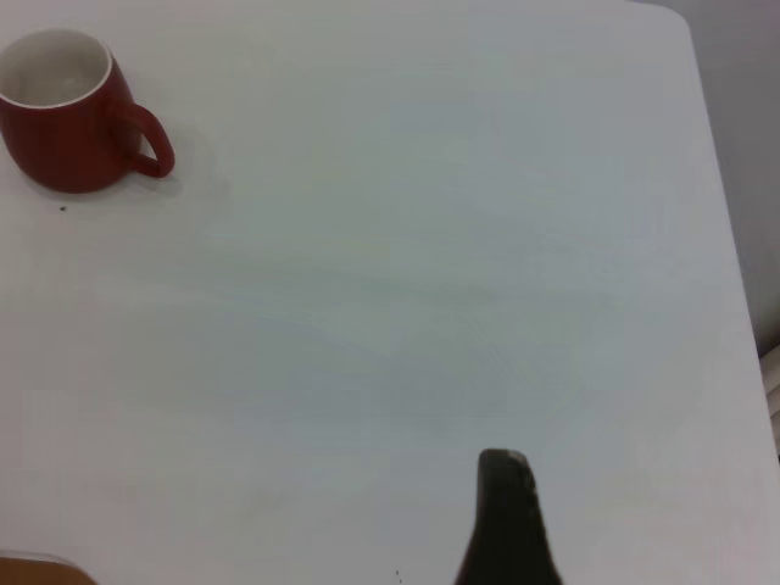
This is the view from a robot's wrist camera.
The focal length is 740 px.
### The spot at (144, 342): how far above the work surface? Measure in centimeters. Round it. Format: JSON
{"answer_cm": 0}

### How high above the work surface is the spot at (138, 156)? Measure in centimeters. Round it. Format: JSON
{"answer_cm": 3}

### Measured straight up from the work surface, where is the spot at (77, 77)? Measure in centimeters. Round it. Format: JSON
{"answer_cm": 6}

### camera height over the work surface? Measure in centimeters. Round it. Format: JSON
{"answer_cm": 45}

